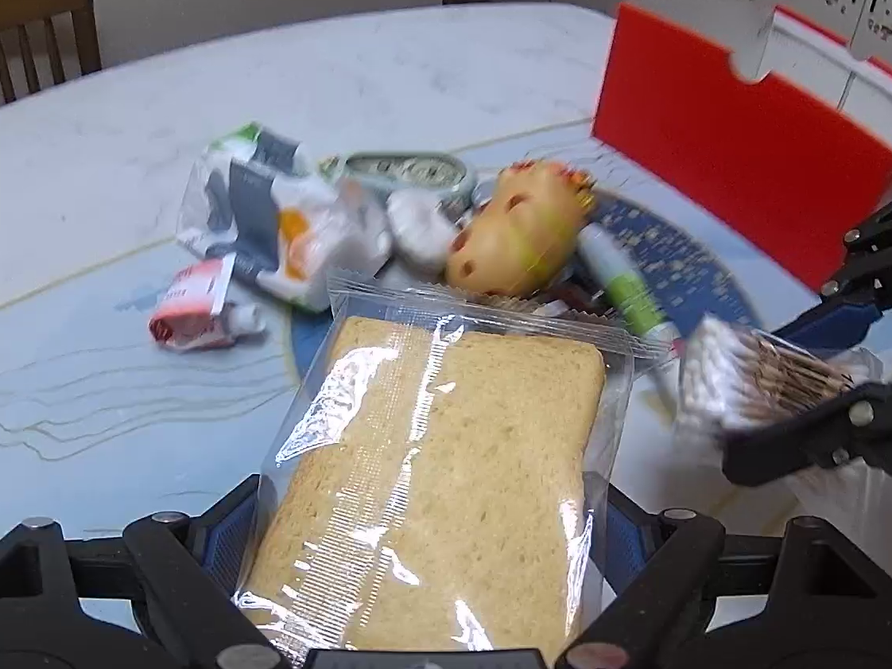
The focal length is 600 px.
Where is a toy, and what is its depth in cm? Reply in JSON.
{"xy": [520, 236], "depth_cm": 25.3}
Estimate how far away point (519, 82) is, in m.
0.471
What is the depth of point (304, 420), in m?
0.146
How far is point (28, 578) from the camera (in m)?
0.077
